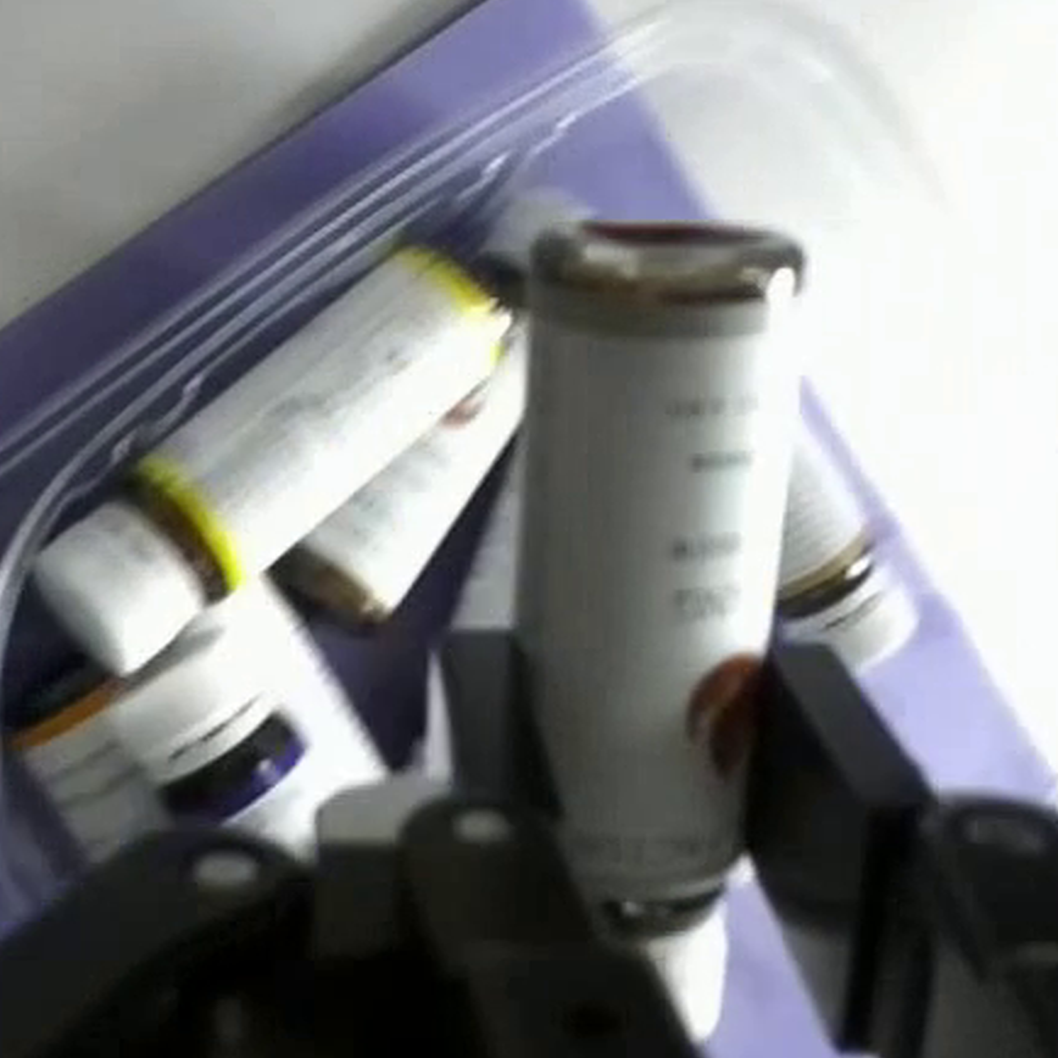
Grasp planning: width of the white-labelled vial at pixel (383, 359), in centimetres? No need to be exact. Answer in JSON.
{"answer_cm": 2}
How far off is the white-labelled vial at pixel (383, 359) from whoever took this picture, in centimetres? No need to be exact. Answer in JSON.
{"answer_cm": 26}
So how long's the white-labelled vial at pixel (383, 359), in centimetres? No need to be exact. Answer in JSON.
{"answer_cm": 8}
